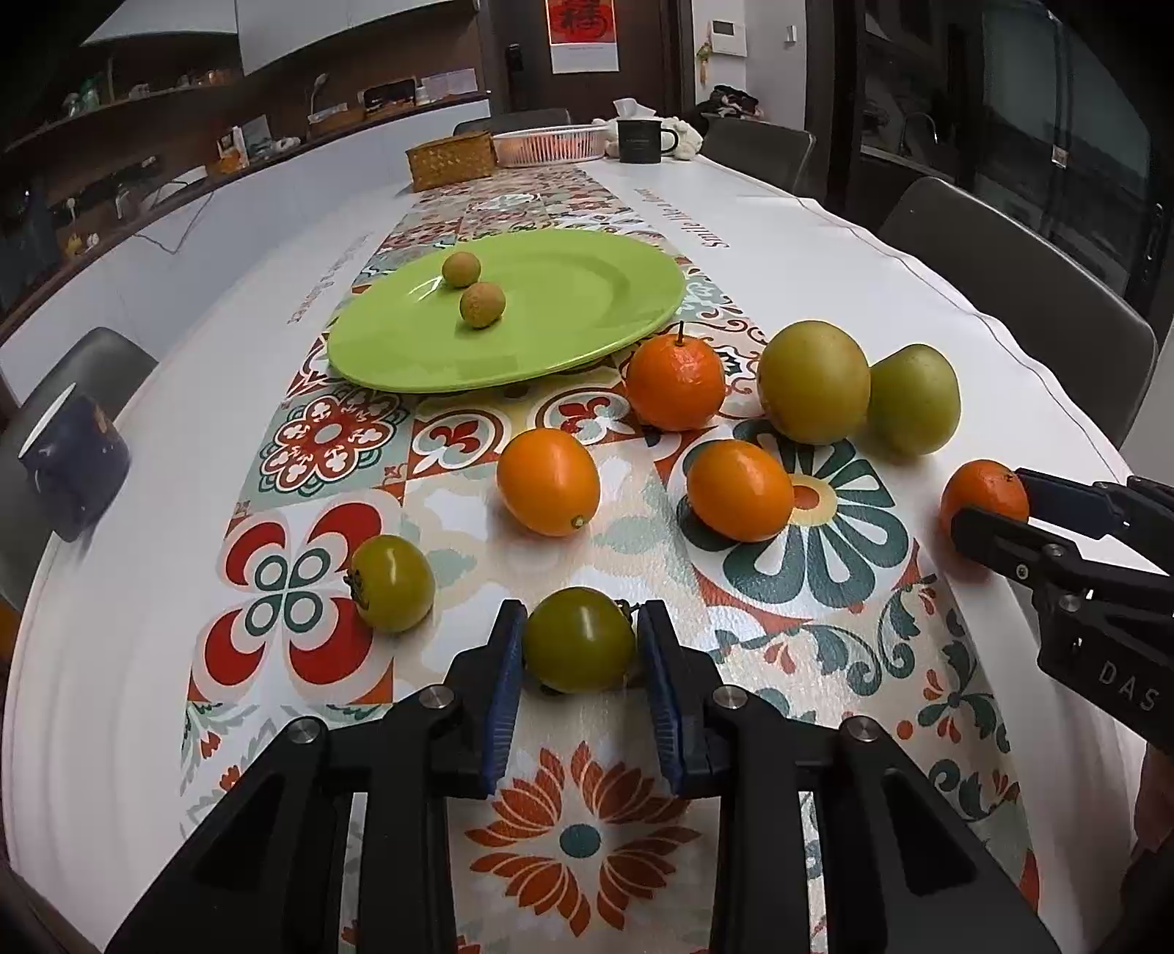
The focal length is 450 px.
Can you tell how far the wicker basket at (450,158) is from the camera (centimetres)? 65.4 cm.
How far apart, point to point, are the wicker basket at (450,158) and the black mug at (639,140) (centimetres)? 36.4 cm.
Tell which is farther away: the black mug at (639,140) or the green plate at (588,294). The black mug.
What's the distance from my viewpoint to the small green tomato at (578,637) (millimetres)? 103 mm.
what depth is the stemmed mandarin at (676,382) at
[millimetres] 162 mm.
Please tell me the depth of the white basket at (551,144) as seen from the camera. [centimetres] 68.5 cm.
